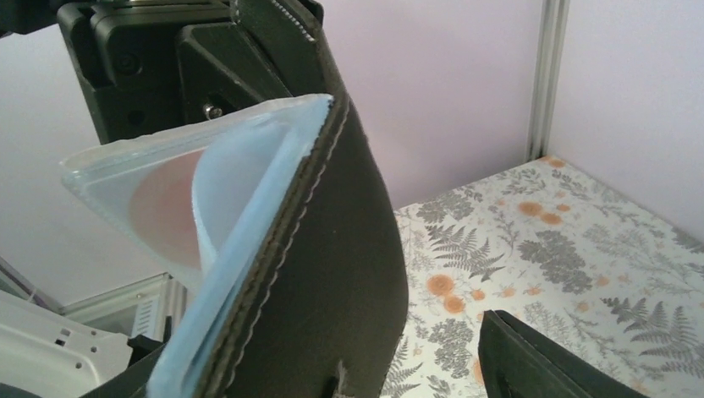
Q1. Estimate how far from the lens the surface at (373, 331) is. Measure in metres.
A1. Around 0.093 metres.

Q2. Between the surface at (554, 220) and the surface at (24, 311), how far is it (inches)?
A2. Around 27.9 inches.

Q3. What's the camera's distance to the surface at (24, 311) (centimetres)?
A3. Around 31.3 centimetres.

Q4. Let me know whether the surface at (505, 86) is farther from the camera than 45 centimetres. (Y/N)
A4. Y.

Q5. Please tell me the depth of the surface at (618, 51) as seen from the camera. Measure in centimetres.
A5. Around 55.8 centimetres.

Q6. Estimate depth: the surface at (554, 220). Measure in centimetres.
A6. Around 62.1 centimetres.

